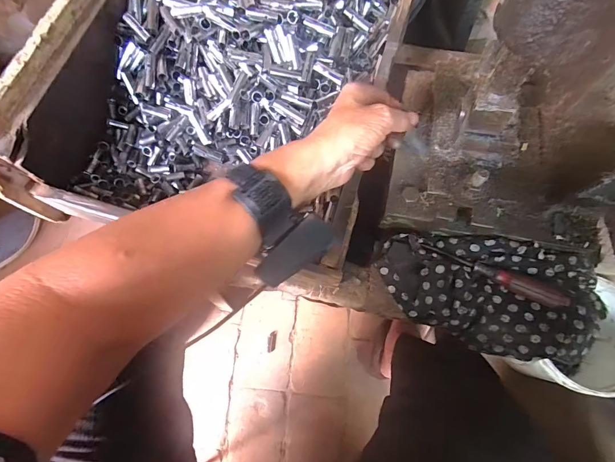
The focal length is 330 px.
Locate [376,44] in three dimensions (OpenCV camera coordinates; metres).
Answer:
(0.086, -0.233, 0.418)

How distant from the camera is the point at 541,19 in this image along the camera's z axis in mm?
216

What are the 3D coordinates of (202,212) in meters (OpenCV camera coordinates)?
(-0.074, -0.013, 0.236)

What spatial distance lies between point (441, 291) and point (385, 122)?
19.2 cm

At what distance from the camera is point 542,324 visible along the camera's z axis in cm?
33.8

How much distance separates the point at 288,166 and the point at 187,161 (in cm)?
21.0

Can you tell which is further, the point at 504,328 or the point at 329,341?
the point at 329,341

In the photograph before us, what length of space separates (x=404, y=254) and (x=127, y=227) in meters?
0.278

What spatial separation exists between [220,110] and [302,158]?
0.189m

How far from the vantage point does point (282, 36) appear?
0.390m

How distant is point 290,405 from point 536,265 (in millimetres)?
537

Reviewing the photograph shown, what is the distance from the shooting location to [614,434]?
0.647 metres

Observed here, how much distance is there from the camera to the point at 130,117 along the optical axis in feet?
1.389

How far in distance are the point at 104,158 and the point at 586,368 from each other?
0.854 meters

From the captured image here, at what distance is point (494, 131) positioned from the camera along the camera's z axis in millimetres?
329

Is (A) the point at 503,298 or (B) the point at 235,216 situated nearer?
(B) the point at 235,216

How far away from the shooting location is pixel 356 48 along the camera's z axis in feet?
1.330

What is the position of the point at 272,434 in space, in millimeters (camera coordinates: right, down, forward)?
(-69, 407, 666)

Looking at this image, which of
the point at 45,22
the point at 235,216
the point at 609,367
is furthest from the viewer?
the point at 609,367

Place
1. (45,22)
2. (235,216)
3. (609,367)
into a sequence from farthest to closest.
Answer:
(609,367)
(45,22)
(235,216)

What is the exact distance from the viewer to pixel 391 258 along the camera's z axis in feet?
1.250

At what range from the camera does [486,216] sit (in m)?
0.351
